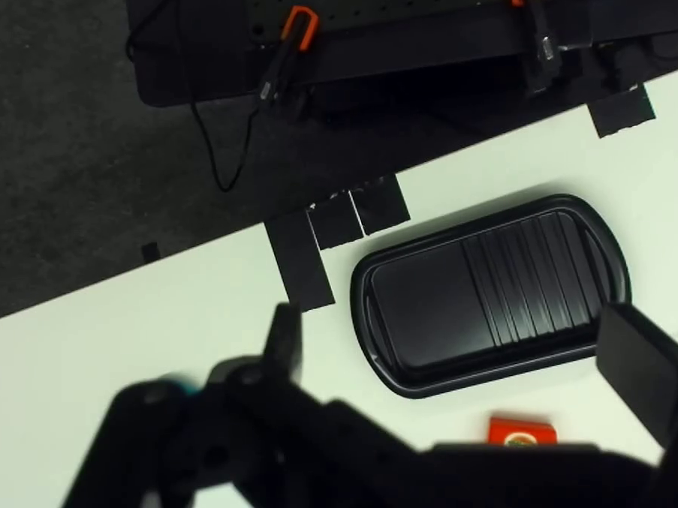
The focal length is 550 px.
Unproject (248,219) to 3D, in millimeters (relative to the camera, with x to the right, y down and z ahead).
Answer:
(-242, -92, 1470)

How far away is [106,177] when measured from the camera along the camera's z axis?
5.086 ft

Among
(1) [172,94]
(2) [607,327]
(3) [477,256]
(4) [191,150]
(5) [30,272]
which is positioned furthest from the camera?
(5) [30,272]

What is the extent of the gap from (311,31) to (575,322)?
0.383m

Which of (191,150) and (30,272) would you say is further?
(30,272)

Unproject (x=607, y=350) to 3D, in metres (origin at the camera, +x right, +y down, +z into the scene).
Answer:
(0.076, 0.027, 0.155)

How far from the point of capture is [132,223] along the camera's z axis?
154.9 centimetres

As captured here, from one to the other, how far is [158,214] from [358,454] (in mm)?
1535

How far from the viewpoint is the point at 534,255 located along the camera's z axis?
535 mm

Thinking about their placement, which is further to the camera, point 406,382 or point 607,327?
point 406,382

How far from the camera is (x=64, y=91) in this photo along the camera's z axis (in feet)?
5.073

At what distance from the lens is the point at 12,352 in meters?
0.701

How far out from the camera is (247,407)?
107 millimetres

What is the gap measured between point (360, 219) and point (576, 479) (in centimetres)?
49.7

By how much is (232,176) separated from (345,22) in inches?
38.03

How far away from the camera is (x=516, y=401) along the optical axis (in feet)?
1.849

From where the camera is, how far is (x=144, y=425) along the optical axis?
0.100m

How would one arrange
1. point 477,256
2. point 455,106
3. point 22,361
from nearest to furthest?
point 477,256 < point 22,361 < point 455,106

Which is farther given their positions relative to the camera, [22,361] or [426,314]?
[22,361]

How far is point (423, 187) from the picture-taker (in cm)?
55.9

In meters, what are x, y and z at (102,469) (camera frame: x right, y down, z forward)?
(-0.038, 0.035, 0.089)

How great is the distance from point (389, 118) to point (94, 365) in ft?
3.022

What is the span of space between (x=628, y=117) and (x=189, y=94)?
0.441 metres
